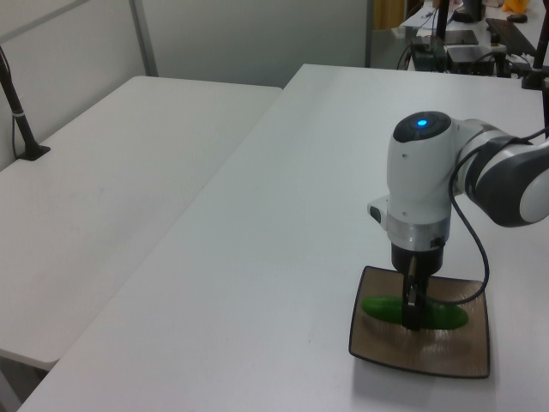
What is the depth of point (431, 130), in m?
0.65
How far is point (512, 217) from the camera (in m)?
0.63
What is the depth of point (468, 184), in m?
0.67
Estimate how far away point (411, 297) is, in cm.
76.9
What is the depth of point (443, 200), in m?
0.69
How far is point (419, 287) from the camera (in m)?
0.77
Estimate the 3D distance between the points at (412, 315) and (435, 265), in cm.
8.5
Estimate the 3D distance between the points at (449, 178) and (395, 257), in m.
0.15
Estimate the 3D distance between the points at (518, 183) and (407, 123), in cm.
15.2
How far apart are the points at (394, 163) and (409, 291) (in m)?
0.21
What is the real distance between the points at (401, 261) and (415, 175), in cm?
15.7
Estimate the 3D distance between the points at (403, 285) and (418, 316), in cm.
5.2
